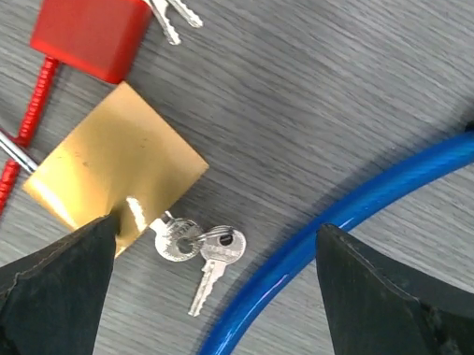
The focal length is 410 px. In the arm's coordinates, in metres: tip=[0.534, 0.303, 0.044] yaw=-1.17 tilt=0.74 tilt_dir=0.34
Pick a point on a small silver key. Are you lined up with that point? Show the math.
Small silver key: pixel (177, 243)
Going straight down, the gripper lands at: (209, 213)
Offset right in the picture: about -0.013 m
Offset up in the picture: about -0.011 m
Picture right, in the arm's axes = (cos(yaw), sin(yaw)) = (cos(-1.17), sin(-1.17)) = (0.390, -0.921)
Picture up, in the arm's axes = (-sin(yaw), cos(yaw)) = (0.921, 0.390)
Move = offset right * picture right + offset up * picture up = -0.013 * (0.390, -0.921) + (-0.011) * (0.921, 0.390) = (-0.015, 0.008) m
Goal = tip + move = (0.534, 0.303) + (-0.015, 0.008) = (0.519, 0.311) m
Distance to move = sqrt((-0.015)^2 + 0.008^2) = 0.017 m
Lined up (within 0.02 m)? 0.017 < 0.02, so yes
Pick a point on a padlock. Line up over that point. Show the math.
Padlock: pixel (93, 17)
Going straight down, the gripper lands at: (209, 213)
Offset right in the picture: about -0.039 m
Offset up in the picture: about 0.074 m
Picture right, in the arm's axes = (cos(yaw), sin(yaw)) = (cos(-1.17), sin(-1.17)) = (0.390, -0.921)
Picture up, in the arm's axes = (-sin(yaw), cos(yaw)) = (0.921, 0.390)
Move = offset right * picture right + offset up * picture up = -0.039 * (0.390, -0.921) + 0.074 * (0.921, 0.390) = (0.053, 0.065) m
Goal = tip + move = (0.534, 0.303) + (0.053, 0.065) = (0.587, 0.368) m
Distance to move = sqrt(0.053^2 + 0.065^2) = 0.084 m
Already lined up (within 0.02 m)? 0.084 >= 0.02, so no
